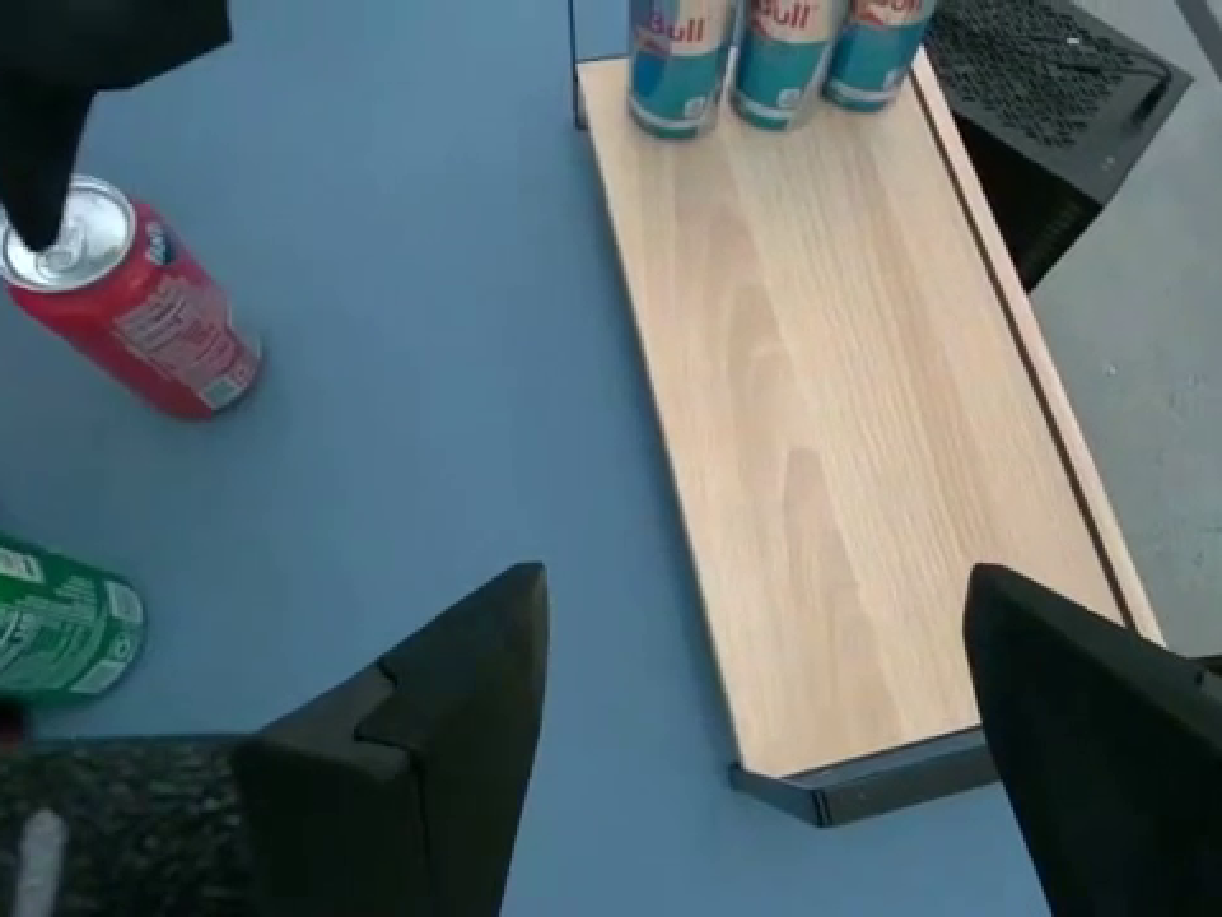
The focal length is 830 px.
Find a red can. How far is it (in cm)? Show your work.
Pixel: (115, 289)
Endpoints: (84, 355), (172, 236)
Span in the image = sqrt((172 - 84)^2 + (355 - 236)^2) = 148 px
Actual span: about 6.4 cm
Distance = focal length * actual span / span in the image = 830 * 6.4 / 148 = 35.9 cm
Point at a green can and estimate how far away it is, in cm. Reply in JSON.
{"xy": [3, 622], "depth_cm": 30.0}
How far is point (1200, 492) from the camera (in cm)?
141.3
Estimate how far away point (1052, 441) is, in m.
0.42
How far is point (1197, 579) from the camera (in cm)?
135.7
